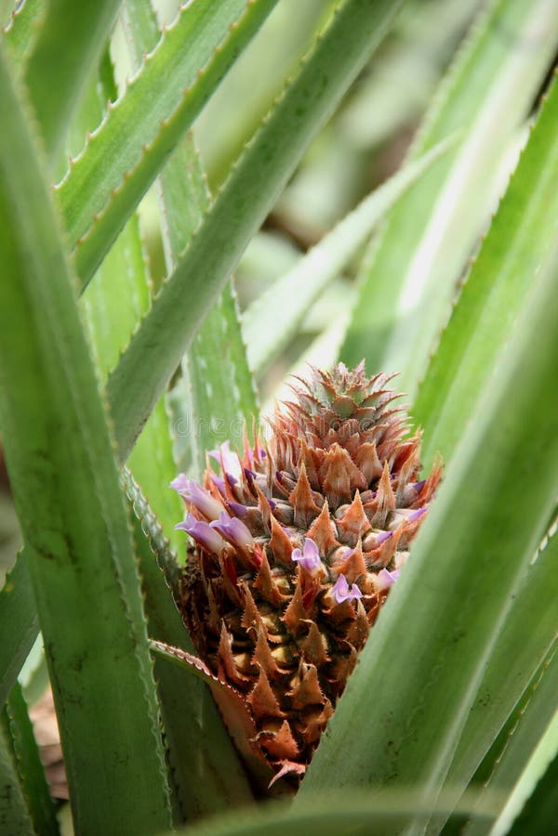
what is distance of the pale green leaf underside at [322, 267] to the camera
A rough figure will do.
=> approx. 59 cm
